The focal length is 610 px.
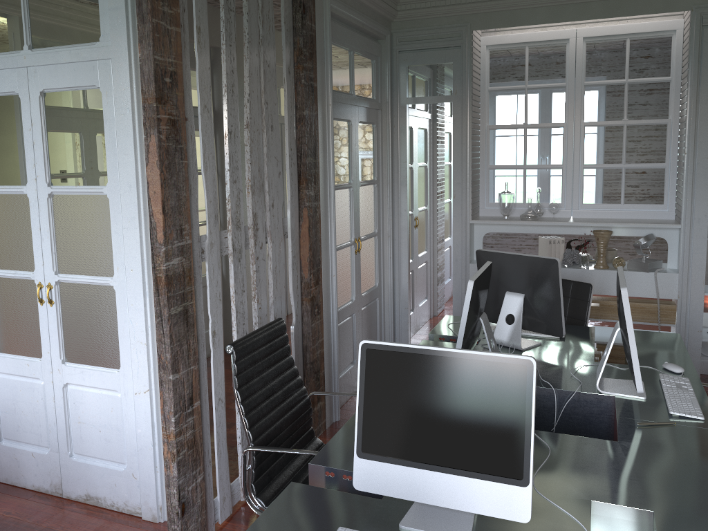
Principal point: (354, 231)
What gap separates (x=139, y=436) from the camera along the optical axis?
2911 millimetres

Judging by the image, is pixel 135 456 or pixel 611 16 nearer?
pixel 135 456

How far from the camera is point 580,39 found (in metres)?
4.69

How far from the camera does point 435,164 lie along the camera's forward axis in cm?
640

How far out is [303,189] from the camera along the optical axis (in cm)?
357

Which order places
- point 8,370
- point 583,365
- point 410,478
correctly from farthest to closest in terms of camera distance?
point 8,370
point 583,365
point 410,478

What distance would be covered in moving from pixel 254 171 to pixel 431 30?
7.75ft

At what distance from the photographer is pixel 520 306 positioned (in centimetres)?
313

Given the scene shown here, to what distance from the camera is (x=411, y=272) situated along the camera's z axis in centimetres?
581

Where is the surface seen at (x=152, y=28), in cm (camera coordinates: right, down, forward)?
(-76, -76, 230)

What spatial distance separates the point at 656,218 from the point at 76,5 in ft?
13.5

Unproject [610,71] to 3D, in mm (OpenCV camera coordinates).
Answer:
(1959, -1218, 4668)

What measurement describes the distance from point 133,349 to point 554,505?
6.44 ft

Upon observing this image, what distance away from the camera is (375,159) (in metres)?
4.79

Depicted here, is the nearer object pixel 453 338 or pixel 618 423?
pixel 618 423

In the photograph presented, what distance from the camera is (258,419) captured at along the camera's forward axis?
7.87 ft

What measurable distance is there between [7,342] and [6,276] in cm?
36

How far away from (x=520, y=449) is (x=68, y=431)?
2.48 m

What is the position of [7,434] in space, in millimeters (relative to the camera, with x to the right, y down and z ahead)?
(-1858, 1091, 3287)

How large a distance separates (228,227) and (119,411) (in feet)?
3.43

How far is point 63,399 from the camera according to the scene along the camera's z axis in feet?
10.1

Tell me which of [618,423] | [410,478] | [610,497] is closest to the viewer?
[410,478]

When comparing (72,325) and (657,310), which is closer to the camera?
(72,325)
